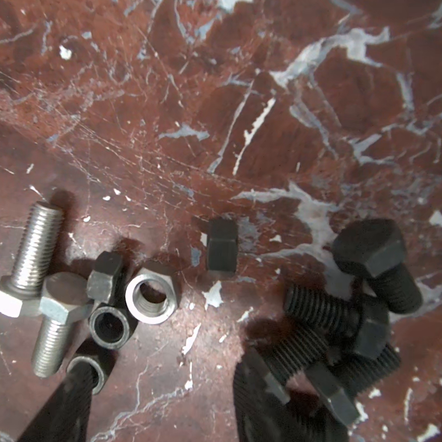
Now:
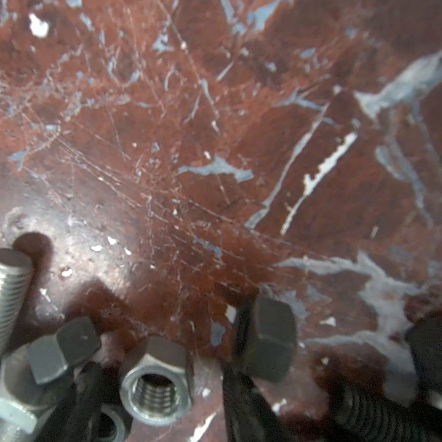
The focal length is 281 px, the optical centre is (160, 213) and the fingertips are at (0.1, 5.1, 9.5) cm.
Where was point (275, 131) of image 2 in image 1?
[220, 103]
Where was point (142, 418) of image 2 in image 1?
[143, 318]
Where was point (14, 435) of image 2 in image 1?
[53, 327]
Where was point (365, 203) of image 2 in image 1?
[288, 146]
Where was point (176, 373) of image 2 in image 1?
[164, 279]
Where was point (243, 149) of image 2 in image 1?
[200, 118]
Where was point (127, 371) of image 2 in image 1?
[129, 281]
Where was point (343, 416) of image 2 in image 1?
[287, 304]
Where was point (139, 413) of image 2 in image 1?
[140, 315]
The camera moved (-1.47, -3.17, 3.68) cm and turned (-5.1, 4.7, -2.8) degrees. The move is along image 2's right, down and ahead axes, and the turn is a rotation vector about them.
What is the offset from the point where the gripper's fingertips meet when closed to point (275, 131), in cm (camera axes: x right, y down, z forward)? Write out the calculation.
Same point in image 1: (220, 103)
Lens distortion: small
Without the rotation = (220, 103) rotated by (5.1, -4.7, 2.8) degrees = (204, 78)
Parallax in x = 204 - 275 = -71 px
Pixels from centre = 204 - 160 = 44 px
Depth = (focal length * move right - pixels from centre * move ahead) / parallax = (281 * (-1.47) - 44 * 3.68) / (-71) = (-413.07 - 161.92) / (-71) = -574.99 / (-71) = 8.1 cm
Right of the camera ≈ 3.3 cm
Down from the camera ≈ -2.2 cm
Offset = (right, down, depth) - fingertips = (3.3, -2.2, 8.1) - (0.1, 5.1, 9.5) = (3.2, -7.3, -1.4) cm
Would the fingertips close on that exact spot? no
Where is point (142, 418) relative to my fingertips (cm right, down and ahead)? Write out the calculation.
Same point in image 1: (143, 318)
Lens distortion: small
Without the rotation = (143, 318) rotated by (5.1, -4.7, 2.8) degrees = (116, 290)
Parallax in y = 290 - 418 = -128 px
Pixels from centre = 290 - 213 = 77 px
Depth = (focal length * move down - pixels from centre * move ahead) / parallax = (281 * (-3.17) - 77 * 3.68) / (-128) = (-890.77 - 283.36) / (-128) = -1174.13 / (-128) = 9.2 cm
Right of the camera ≈ -0.6 cm
Down from the camera ≈ 6.2 cm
Offset = (right, down, depth) - fingertips = (-0.6, 6.2, 9.2) - (0.1, 5.1, 9.5) = (-0.7, 1.1, -0.3) cm
Would the fingertips close on that exact spot? yes
